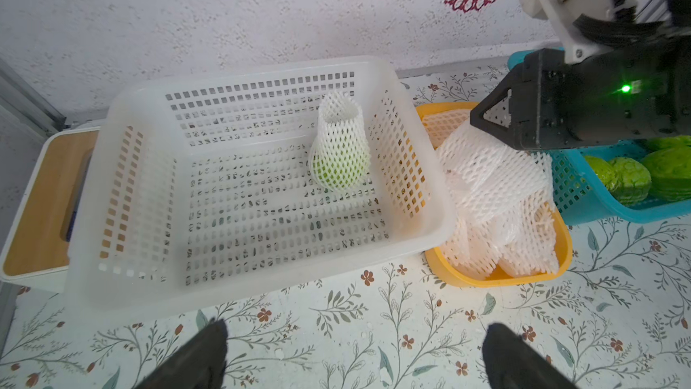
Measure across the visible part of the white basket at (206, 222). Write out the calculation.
Real span ≈ 34.9 cm
Opposite edges: (76, 218), (426, 134)
Span in pixels = √((426 - 76)² + (218 - 134)²) = 360 px
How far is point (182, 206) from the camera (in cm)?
35.8
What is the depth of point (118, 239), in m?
0.27
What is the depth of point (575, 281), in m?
0.35
